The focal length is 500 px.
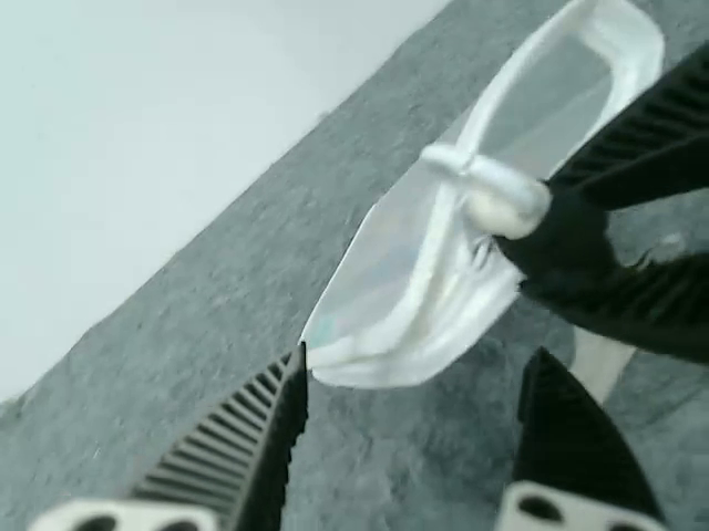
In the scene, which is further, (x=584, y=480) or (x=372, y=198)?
(x=372, y=198)

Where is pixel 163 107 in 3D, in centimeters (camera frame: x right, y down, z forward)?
(-16.1, -13.6, 42.3)

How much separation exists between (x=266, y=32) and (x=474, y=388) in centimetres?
35.8

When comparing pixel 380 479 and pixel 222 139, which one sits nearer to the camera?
pixel 380 479

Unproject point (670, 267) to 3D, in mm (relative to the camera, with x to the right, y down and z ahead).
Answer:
(54, 0, 85)

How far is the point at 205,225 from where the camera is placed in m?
0.483

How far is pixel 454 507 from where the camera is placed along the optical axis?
217mm

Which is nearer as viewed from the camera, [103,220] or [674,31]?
[674,31]

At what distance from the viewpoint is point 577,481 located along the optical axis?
0.078m

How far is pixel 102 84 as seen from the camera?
388 millimetres

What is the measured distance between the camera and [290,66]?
0.468 metres

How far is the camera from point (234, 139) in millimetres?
471

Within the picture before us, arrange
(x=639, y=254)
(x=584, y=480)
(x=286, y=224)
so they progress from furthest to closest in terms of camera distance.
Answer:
(x=286, y=224)
(x=639, y=254)
(x=584, y=480)

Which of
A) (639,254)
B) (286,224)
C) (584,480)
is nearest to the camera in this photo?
(584,480)

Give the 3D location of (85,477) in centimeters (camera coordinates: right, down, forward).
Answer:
(-19.9, 15.4, 37.1)

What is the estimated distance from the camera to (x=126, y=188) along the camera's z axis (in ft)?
1.440

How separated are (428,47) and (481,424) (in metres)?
0.362

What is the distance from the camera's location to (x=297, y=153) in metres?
0.471

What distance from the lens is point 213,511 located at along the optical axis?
74mm

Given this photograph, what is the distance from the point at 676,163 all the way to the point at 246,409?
3.79 inches

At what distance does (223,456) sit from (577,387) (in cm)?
7.0

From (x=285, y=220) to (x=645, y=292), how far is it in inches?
13.93

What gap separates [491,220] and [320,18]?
424 millimetres
